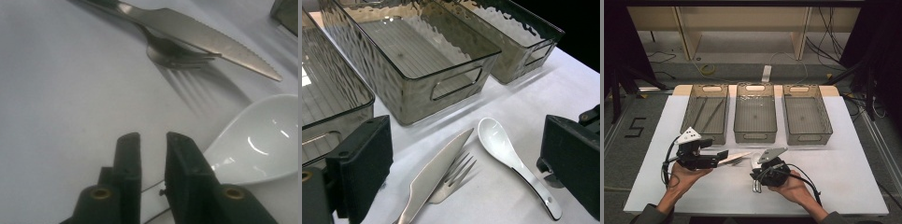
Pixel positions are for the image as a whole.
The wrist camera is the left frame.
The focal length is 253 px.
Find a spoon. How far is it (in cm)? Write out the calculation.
Location: (270, 138)
Opposite edges: (250, 106), (285, 175)
Span in pixels = sqrt((285 - 250)**2 + (175 - 106)**2) = 77 px
True span ~ 4.1 cm
Depth = focal length * true span / span in pixels = 253 * 4.1 / 77 = 13.5 cm
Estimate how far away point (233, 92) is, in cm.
16.4
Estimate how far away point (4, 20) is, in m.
0.220
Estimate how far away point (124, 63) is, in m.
0.185
